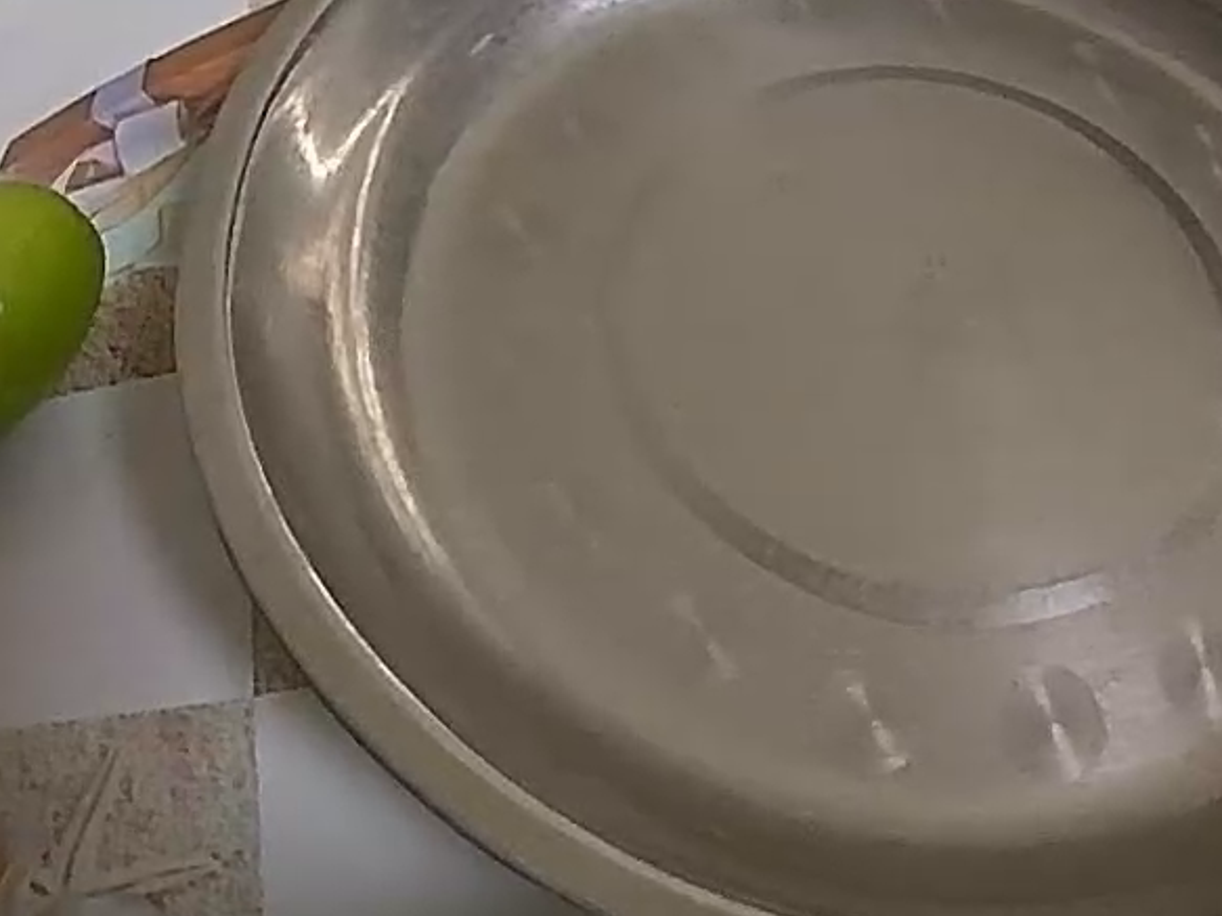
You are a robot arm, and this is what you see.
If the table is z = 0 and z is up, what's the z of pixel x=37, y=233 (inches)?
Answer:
Pixel x=37, y=233 is 1.1 inches above the table.
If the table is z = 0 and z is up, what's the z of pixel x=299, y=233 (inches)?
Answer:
Pixel x=299, y=233 is 0.8 inches above the table.
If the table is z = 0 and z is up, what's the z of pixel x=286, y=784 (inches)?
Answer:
Relative to the table, the height of pixel x=286, y=784 is 0.0 inches.
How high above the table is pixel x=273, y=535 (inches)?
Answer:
Relative to the table, the height of pixel x=273, y=535 is 1.3 inches.
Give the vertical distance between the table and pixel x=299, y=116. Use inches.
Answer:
Relative to the table, the height of pixel x=299, y=116 is 1.0 inches.
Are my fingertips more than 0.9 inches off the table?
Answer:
Yes.
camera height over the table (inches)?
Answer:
The camera is 6.9 inches above the table.
